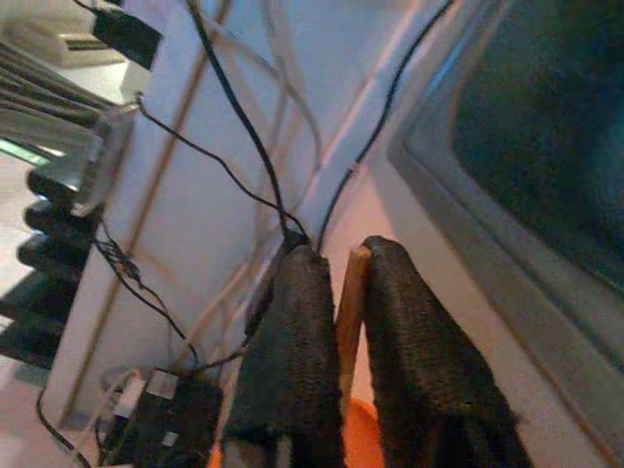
closer to viewer point (307, 263) vs point (504, 45): point (307, 263)
which nearer point (362, 227) vs the wooden stick at (350, 303): the wooden stick at (350, 303)
depth of point (175, 198): 44.7 centimeters
farther target (point (60, 262), point (576, 308)): point (60, 262)
line length point (307, 263) to the wooden stick at (350, 303): 1.5 centimeters
spatial distance point (362, 227) to point (60, 262): 44.7 centimeters
camera depth of point (211, 301): 52.2 centimeters
